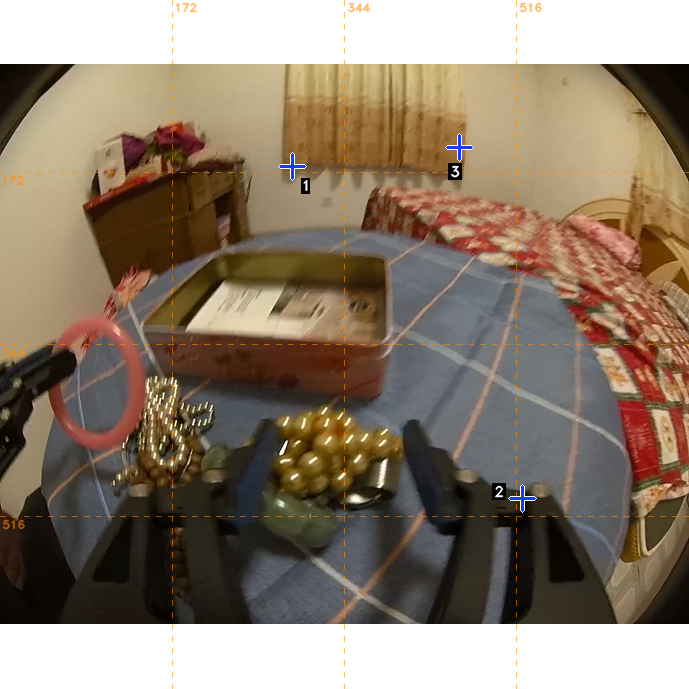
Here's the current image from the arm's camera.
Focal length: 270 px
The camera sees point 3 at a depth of 1.5 m.
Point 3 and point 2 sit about 2.6 m from each other.
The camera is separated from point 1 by 1.7 m.
